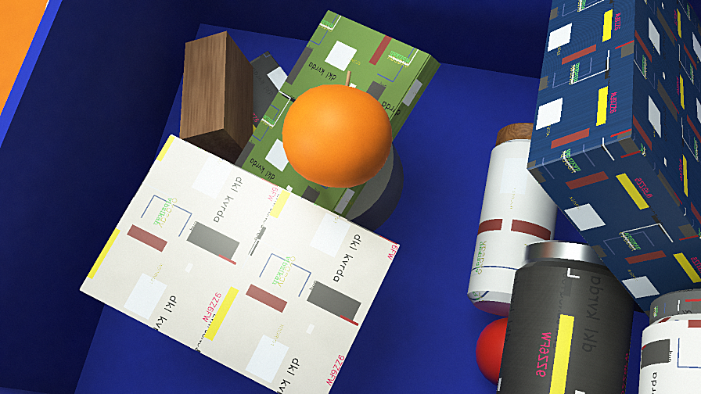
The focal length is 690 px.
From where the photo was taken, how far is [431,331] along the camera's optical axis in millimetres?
596

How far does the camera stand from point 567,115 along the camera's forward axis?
386mm

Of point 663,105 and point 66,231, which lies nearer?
point 663,105

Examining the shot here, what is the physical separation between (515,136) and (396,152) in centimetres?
9.9

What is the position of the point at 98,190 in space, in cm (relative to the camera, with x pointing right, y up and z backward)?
(-20.9, 0.6, -57.3)

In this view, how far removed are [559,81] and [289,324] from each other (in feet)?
0.784

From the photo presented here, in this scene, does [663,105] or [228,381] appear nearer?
[663,105]

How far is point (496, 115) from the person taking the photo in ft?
2.168

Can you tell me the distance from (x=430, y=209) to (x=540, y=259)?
0.578 feet

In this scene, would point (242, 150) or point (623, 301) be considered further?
point (242, 150)

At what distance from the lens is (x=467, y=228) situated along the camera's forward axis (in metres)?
0.625

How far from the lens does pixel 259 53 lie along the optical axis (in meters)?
0.700

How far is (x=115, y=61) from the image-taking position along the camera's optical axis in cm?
55.9

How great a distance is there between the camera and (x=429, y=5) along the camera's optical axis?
60.0 cm

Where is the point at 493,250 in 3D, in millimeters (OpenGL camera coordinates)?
(110, -41, -534)

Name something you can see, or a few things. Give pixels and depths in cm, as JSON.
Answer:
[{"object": "block", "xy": [217, 97], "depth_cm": 59.2}, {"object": "jar", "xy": [508, 220], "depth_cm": 53.7}, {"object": "book", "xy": [242, 270], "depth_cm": 48.7}]

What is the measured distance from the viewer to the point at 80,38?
503 millimetres

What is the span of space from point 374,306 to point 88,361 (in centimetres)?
25.6
